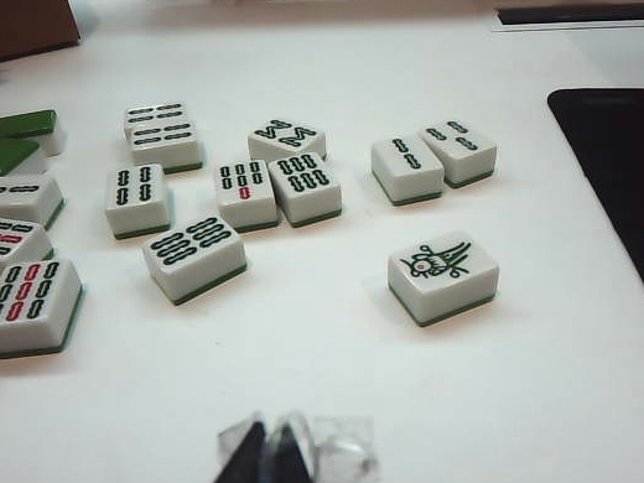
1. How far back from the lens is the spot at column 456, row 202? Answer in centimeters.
Approx. 33.8 centimeters.
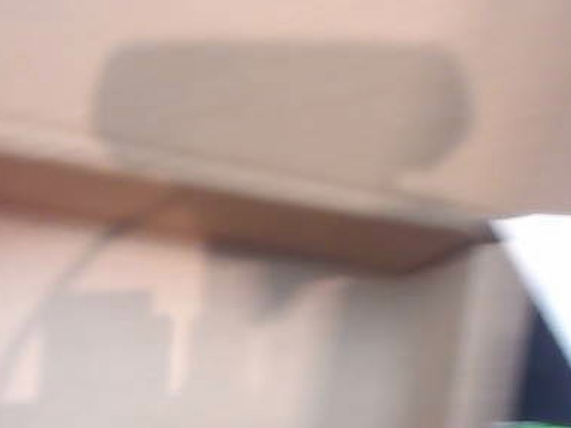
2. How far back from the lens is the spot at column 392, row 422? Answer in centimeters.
Approx. 21.4 centimeters.
